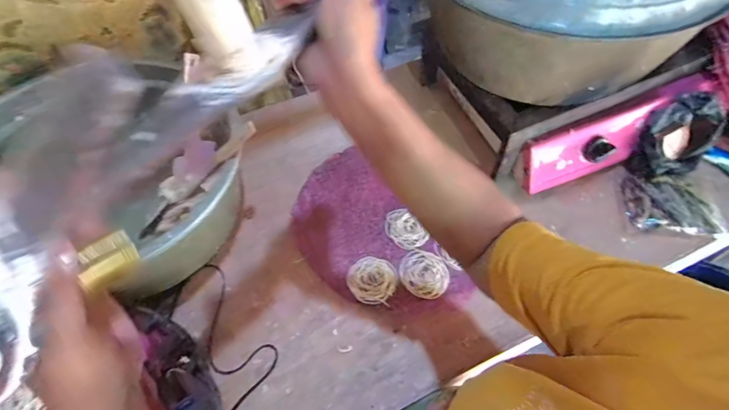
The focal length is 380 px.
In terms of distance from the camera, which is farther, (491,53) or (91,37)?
(91,37)

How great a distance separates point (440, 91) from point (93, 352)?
75.8 cm

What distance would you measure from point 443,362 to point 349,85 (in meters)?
0.436

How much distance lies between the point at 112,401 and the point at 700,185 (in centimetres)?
83.7

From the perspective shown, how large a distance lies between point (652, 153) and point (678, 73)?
14.5 centimetres

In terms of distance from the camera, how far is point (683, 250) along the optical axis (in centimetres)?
62.0

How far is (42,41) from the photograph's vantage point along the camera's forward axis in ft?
2.115

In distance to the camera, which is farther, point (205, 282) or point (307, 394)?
point (205, 282)

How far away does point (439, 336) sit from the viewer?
1.907 ft

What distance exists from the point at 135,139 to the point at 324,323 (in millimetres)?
415

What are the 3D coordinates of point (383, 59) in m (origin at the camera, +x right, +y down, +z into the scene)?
(0.051, -0.386, 1.007)

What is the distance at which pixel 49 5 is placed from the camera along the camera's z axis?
0.611 meters

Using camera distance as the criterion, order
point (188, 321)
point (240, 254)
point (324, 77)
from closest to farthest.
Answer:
point (324, 77) → point (188, 321) → point (240, 254)

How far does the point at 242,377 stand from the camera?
55.0 cm

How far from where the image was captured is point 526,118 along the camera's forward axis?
61.5 centimetres

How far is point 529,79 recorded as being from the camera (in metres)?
0.541

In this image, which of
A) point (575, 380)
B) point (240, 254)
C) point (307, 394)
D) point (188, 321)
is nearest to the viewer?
point (575, 380)

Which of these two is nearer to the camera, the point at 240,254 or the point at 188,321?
the point at 188,321

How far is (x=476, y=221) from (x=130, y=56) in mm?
706

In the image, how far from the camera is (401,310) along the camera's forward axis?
1.968 ft

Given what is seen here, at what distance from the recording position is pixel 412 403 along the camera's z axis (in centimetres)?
52.8

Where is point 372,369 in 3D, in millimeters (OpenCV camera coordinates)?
(12, 236, 552)

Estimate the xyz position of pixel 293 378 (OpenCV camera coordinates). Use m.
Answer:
(-0.100, 0.245, 0.547)
